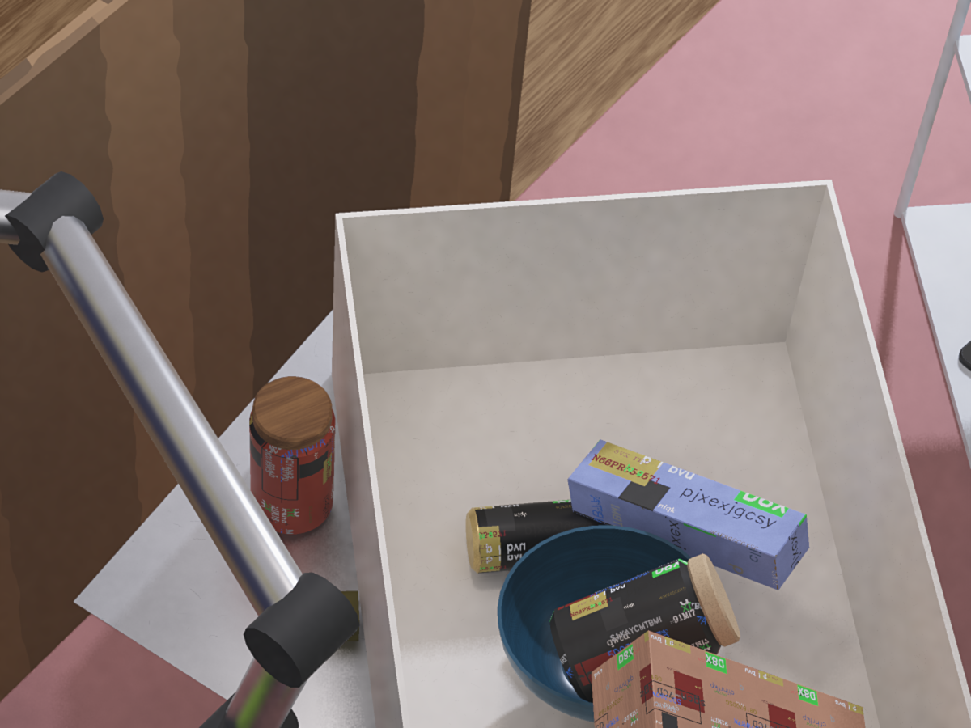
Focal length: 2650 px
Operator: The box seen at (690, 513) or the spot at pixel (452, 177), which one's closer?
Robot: the box seen at (690, 513)
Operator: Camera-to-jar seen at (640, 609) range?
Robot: 6.4 feet
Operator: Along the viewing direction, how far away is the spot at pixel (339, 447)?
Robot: 7.3 feet
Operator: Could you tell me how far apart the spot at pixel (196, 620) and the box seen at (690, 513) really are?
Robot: 1.3 feet
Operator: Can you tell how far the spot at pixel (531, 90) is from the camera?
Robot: 11.4 feet
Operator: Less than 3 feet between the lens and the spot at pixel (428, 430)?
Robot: no
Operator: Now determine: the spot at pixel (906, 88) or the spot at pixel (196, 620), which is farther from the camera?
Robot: the spot at pixel (906, 88)
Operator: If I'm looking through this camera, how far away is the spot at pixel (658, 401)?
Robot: 7.4 feet
